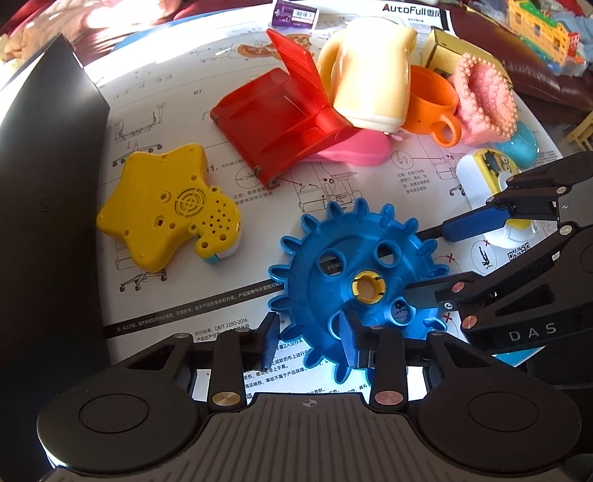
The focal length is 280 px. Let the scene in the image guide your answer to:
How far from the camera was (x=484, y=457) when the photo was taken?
34 millimetres

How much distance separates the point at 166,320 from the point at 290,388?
3.66 inches

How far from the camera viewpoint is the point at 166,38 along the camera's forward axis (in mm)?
276

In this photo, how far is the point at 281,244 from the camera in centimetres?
17.9

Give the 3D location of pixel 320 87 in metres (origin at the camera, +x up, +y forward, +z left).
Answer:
(0.116, 0.171, -0.009)

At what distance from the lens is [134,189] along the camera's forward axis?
165mm

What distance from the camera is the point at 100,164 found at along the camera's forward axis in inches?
7.35

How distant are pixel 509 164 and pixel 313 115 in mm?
183

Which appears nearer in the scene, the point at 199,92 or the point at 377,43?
the point at 377,43

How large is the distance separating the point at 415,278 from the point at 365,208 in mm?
60

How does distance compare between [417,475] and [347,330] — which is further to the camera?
[347,330]

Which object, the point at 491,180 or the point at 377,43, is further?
the point at 491,180

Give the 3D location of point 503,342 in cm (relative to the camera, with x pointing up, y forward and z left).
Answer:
(-3.6, 8.5, -7.7)

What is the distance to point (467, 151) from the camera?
9.50 inches

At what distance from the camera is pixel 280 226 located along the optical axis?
0.194 m

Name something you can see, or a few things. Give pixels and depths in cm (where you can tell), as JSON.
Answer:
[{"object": "yellow star toy", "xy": [167, 208], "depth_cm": 16.2}, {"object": "black container", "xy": [45, 208]}, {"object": "blue toothed gear", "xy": [356, 286], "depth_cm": 17.4}]

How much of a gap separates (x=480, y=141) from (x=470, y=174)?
5.7 cm

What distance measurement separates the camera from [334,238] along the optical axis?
0.184 m
